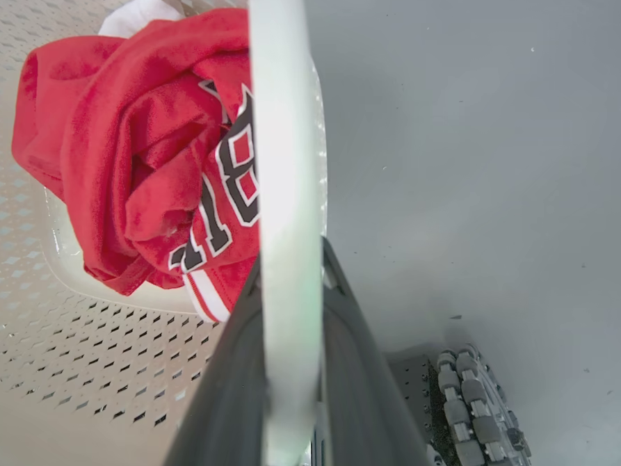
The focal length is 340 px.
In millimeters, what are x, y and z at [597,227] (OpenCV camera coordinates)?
(308, -6, 380)

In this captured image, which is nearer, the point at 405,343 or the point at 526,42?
the point at 526,42

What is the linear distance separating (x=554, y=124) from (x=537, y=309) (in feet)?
0.693

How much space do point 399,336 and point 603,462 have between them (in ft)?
1.032

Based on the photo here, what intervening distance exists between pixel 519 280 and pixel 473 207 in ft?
0.338

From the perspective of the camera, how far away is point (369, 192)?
16.79 inches

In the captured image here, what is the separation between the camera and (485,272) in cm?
42.1

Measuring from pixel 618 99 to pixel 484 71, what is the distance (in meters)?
0.130

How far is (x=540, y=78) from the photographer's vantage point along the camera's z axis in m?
0.353

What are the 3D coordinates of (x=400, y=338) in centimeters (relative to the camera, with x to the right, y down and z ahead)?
(11.8, 14.0, 46.8)

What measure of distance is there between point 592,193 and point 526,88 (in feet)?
0.431

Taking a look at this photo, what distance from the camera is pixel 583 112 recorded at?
1.157 ft

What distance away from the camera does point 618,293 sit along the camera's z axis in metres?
0.393

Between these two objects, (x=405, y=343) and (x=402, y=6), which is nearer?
(x=402, y=6)

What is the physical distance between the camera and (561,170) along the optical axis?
0.372 m

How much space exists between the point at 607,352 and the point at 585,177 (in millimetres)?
214

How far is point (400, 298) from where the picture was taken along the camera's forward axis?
1.486 ft

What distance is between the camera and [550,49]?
344 millimetres

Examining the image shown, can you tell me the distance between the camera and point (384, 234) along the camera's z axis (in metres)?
0.436

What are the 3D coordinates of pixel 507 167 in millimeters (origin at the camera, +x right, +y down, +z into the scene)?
(214, -72, 384)
